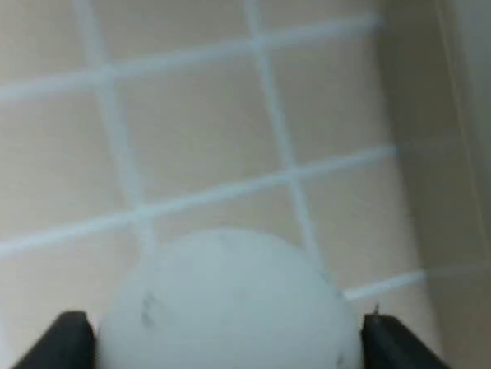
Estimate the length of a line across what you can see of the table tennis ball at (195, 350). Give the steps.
Actual size: about 3.8 cm
Edge pixels: (97, 350), (360, 350)
Apparent size = 360 - 97 = 263 px
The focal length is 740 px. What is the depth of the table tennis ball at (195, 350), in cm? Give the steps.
Depth = focal length * actual size / apparent size = 740 * 3.8 / 263 = 10.7 cm
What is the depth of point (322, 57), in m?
0.22
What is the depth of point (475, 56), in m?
0.13
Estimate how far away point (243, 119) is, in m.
0.21
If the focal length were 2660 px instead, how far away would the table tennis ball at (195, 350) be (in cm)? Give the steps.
Depth = focal length * actual size / apparent size = 2660 * 3.8 / 263 = 38.4 cm
